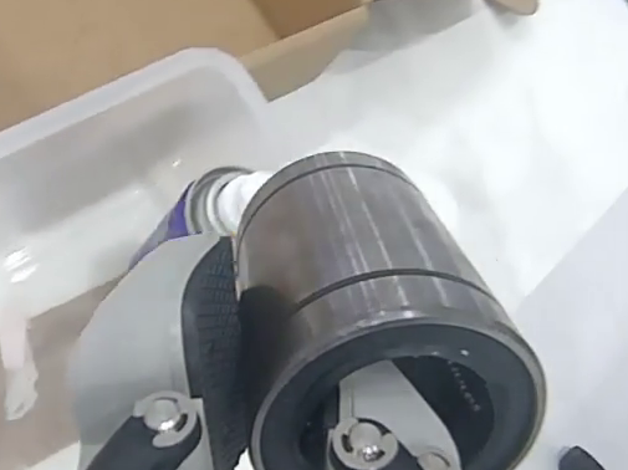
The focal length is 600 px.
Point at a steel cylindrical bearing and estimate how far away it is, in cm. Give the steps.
Location: (371, 277)
Edges: (242, 346), (504, 308)
Size in pixels = sqrt((504 - 242)^2 + (346 - 308)^2) = 265 px
Real size: about 5.2 cm
Distance from the camera = focal length * real size / size in pixels = 600 * 5.2 / 265 = 11.8 cm
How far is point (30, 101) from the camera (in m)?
0.301
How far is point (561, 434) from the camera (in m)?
1.386
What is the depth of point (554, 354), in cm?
145.0
